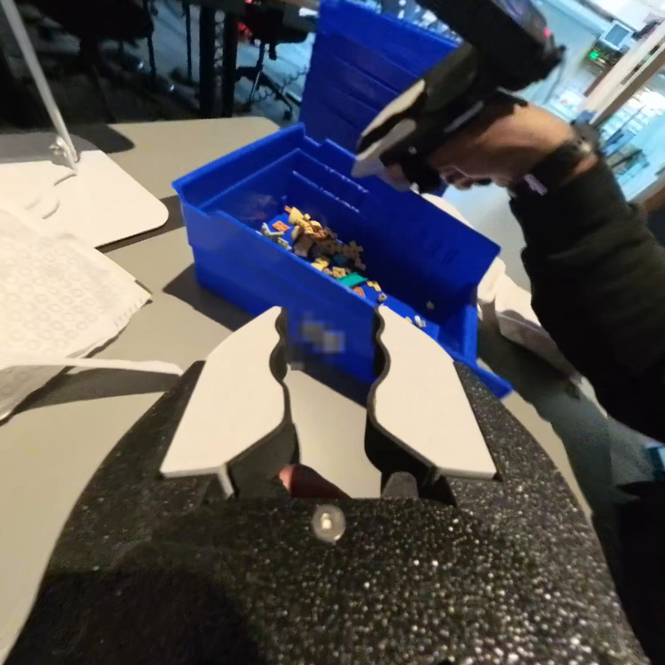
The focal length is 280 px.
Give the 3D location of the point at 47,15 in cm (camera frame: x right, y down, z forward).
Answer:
(-121.3, -134.7, 118.6)

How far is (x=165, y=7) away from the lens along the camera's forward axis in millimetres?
2838

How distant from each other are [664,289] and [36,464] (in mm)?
492

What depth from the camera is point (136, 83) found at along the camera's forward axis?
181.5 centimetres

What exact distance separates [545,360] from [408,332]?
0.431m

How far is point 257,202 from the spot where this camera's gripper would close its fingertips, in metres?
0.228

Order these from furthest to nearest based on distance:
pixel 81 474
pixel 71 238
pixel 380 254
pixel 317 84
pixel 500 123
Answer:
pixel 317 84 → pixel 380 254 → pixel 500 123 → pixel 71 238 → pixel 81 474

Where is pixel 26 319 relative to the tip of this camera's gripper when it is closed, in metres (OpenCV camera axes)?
(-0.193, 0.003, 0.034)

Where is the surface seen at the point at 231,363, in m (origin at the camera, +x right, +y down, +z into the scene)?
(-0.033, 0.010, 0.090)

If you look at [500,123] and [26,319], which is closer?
[26,319]

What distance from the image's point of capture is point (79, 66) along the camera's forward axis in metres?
1.453

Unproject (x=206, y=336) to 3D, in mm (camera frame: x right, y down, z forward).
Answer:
(-112, 4, 248)

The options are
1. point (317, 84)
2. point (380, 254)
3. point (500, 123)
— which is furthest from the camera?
point (317, 84)

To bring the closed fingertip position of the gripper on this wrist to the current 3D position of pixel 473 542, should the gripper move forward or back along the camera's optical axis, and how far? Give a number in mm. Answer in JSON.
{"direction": "back", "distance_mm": 96}

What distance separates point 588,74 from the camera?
4.485m

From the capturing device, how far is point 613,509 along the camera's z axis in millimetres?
317

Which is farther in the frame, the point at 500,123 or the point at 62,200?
the point at 62,200

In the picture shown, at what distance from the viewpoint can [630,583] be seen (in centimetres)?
26.8

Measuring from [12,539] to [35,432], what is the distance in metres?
0.056

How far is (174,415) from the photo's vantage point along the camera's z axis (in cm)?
7.3

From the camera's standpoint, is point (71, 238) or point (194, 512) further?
point (71, 238)

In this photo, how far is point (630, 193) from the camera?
349.6cm

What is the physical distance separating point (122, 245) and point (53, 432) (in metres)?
0.175

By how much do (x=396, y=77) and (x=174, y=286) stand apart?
0.426m

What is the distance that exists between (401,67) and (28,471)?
0.577m

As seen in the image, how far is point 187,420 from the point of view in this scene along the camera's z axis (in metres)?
0.072

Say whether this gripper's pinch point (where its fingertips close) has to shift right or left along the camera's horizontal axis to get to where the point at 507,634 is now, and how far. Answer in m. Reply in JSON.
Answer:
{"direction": "right", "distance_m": 0.025}
